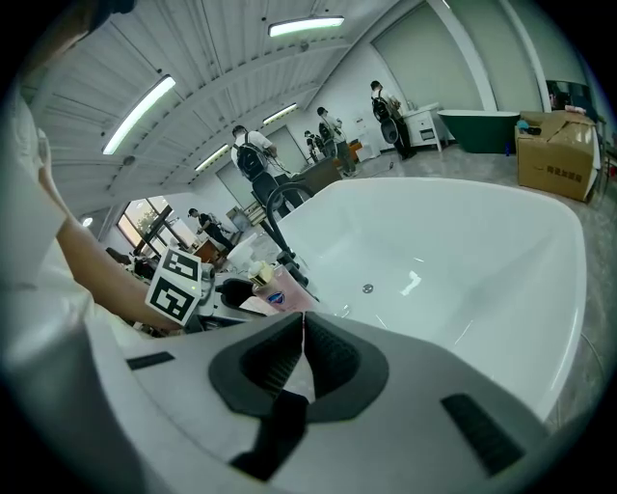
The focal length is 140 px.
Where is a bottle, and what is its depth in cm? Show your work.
Pixel: (275, 286)
Opposite edges: (268, 302), (292, 277)
Span in pixels = sqrt((292 - 268)^2 + (302 - 277)^2) = 35 px
Physical span ≈ 6.1 cm
Distance from the camera = focal length * physical span / span in pixels = 140 * 6.1 / 35 = 24.4 cm
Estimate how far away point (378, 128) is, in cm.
278.8
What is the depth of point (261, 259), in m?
2.360
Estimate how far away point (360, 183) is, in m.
0.944
